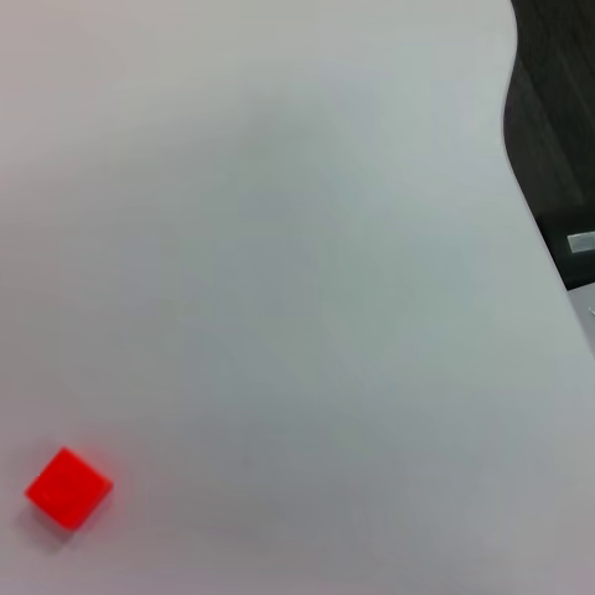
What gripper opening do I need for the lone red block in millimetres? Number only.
16
